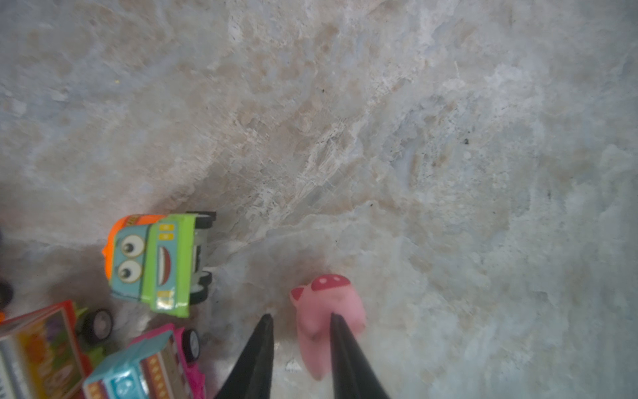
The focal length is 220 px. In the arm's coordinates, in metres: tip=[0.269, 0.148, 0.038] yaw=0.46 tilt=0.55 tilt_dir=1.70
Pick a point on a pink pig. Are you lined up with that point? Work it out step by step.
Pink pig: pixel (329, 295)
Going straight down, the gripper lands at: (289, 301)
Offset right in the image ≈ 0.012 m
Offset up in the image ≈ 0.012 m
Image right, in the arm's axes = (cos(yaw), sin(yaw)) = (cos(0.46), sin(0.46)) = (0.896, 0.444)
Image up, in the arm's axes = (-sin(yaw), cos(yaw)) = (-0.444, 0.896)
Move = offset right × image right + offset up × image up = 0.012 × (0.896, 0.444) + 0.012 × (-0.444, 0.896) = (0.005, 0.016) m
New position = tip + move = (0.269, 0.148) + (0.005, 0.016) = (0.274, 0.164) m
Distance to move = √(0.005² + 0.016²) = 0.017 m
Lined up (within 0.02 m)? 0.017 < 0.02, so yes
